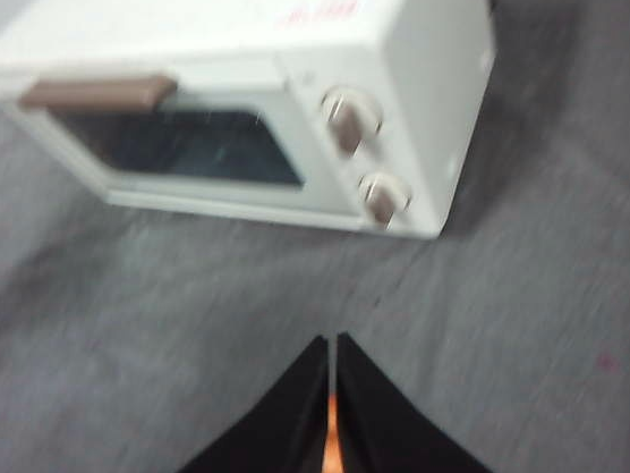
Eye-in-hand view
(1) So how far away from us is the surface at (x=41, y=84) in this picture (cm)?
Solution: 37.5
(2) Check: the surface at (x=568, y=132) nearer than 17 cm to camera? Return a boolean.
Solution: false
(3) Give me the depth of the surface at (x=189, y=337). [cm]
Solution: 43.8
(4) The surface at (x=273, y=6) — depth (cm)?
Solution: 29.4
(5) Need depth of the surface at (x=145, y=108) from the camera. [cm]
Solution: 31.5
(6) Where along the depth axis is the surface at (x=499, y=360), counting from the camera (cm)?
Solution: 33.7
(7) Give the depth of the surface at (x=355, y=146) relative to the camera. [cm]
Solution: 29.6
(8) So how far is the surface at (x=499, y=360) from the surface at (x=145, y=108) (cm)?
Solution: 27.7
